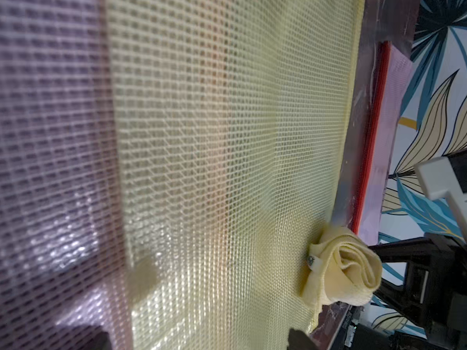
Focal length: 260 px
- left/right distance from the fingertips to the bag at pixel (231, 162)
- right by 16 millimetres
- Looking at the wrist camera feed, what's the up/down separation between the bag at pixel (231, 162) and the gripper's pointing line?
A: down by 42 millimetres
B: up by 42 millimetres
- B
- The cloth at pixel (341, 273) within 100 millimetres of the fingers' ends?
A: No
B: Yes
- A
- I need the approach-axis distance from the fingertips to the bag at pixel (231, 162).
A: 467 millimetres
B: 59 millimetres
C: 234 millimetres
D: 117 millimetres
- B
